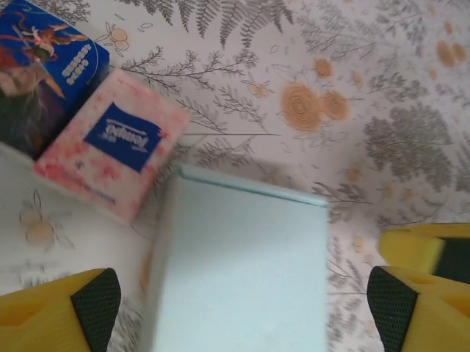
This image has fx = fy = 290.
In the hand cam, gripper up or down to aim squarely at the pink tissue packet seen at column 109, row 154? Reply in plain English.
That's a move up.
how far do my fingers have to go to hit the blue packet seen at column 44, row 73, each way
Roughly is fine. Reply in plain English.
10 cm to the left, 6 cm up and 8 cm forward to get there.
depth from camera for the pale-blue paper box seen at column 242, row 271
Roughly is fine. Reply in plain English.
15 cm, roughly.
Where does the pink tissue packet seen at column 109, row 154 sit laterally compared with the fingertips? Roughly is fine. Reply in plain English.
Close to 7 cm to the left.
How far forward is the pink tissue packet seen at column 109, row 154, measured from the fingertips along where the gripper points? Roughly is fine. Reply in plain English.
That'd be 7 cm.
